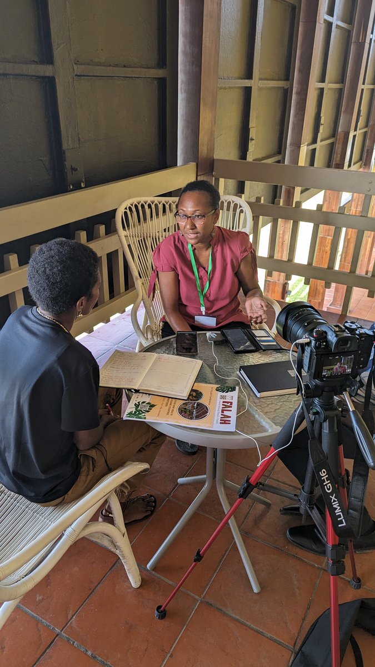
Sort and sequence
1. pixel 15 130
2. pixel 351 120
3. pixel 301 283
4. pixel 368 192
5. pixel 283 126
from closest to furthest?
1. pixel 15 130
2. pixel 368 192
3. pixel 283 126
4. pixel 351 120
5. pixel 301 283

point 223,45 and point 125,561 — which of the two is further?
point 223,45

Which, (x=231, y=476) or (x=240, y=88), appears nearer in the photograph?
(x=231, y=476)

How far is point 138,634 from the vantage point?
1.29 metres

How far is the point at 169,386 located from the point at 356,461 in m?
0.56

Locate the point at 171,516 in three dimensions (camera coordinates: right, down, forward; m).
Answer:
(-0.06, 0.71, 1.68)

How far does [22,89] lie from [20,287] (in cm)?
90

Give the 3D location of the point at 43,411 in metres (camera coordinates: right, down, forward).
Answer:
(-0.36, 0.19, 1.08)

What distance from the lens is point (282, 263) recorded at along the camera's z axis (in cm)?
328

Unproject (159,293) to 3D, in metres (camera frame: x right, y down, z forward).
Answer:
(-0.14, -0.20, 2.13)

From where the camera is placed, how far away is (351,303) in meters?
3.89

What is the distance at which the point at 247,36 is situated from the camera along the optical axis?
4207mm

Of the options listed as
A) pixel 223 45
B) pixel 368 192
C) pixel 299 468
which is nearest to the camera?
pixel 299 468

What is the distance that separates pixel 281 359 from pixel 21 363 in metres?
0.88

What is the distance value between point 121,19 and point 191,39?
0.49m

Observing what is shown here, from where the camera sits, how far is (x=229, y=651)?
126 centimetres

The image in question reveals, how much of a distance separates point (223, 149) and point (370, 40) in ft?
16.8

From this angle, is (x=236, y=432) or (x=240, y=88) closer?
(x=236, y=432)

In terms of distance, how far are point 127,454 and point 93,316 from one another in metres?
1.35

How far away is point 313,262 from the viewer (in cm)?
313

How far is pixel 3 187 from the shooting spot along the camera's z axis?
6.63 ft

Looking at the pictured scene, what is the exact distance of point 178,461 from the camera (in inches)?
77.1

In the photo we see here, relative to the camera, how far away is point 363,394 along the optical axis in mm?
1416
